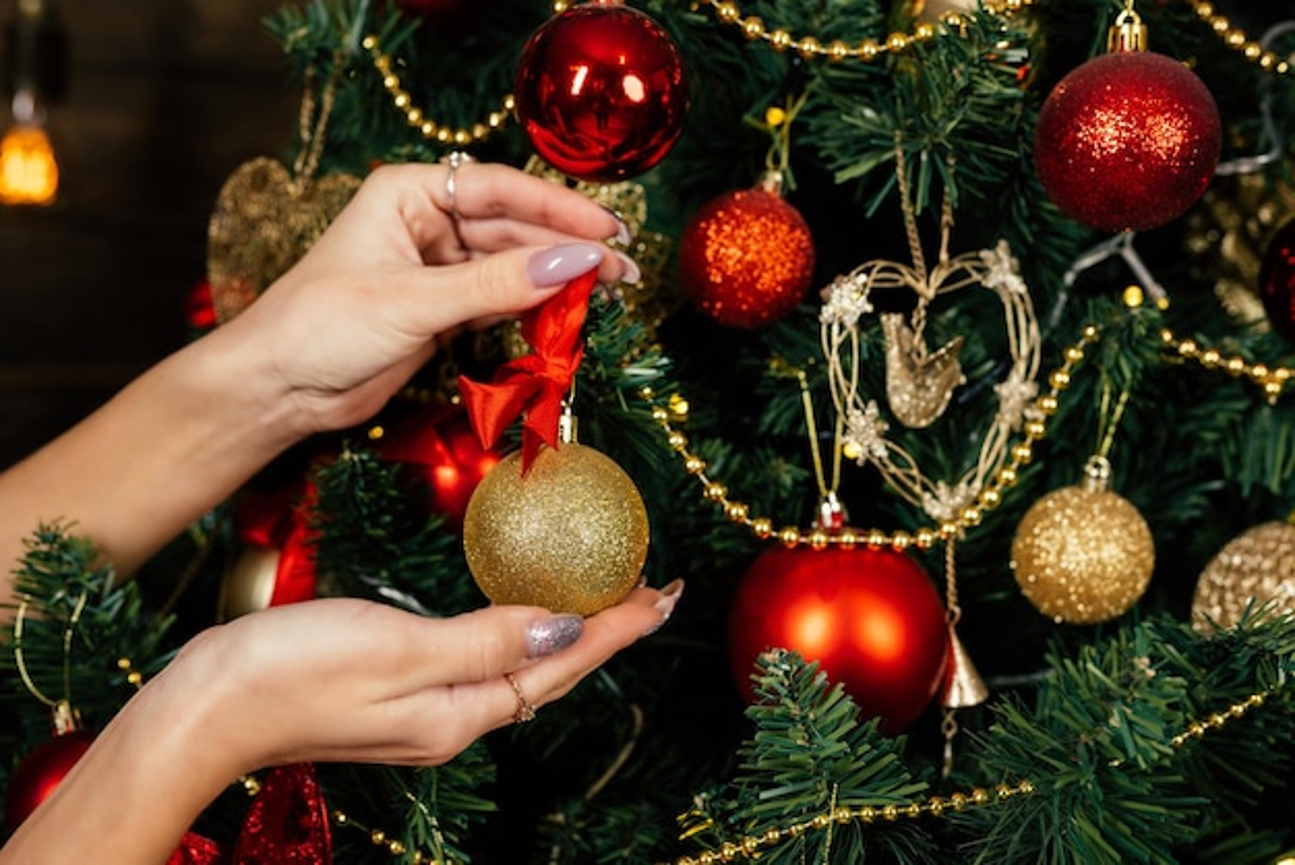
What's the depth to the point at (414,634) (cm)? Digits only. 69.2
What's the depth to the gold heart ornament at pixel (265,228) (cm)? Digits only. 93.4
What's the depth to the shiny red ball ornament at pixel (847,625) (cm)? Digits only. 76.6
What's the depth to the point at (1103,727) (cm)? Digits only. 65.7
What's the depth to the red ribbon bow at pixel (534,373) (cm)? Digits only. 72.3
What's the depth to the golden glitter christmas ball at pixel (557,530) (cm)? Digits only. 69.5
